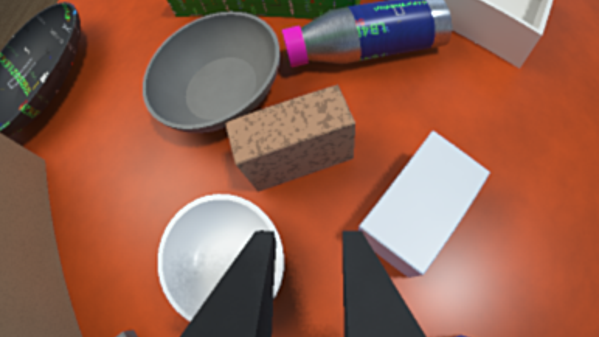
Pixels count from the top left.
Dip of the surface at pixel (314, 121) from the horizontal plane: 0°
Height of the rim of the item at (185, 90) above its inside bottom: 3.2 centimeters
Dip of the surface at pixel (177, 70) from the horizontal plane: 47°
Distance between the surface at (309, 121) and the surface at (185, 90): 13.7 centimeters
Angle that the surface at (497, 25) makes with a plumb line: 0°
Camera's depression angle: 68°
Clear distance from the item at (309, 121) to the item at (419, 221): 3.5 centimeters
